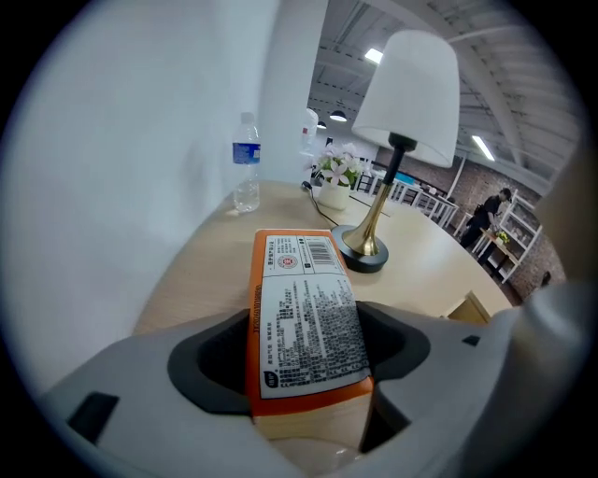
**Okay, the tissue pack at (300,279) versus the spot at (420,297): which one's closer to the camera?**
the tissue pack at (300,279)

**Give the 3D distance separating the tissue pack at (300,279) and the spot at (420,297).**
24.7 cm

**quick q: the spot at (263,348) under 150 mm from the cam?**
yes

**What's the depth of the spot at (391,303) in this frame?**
18.2 cm

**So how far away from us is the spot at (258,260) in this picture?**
11.8 cm

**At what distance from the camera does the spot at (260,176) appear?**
73.6 cm

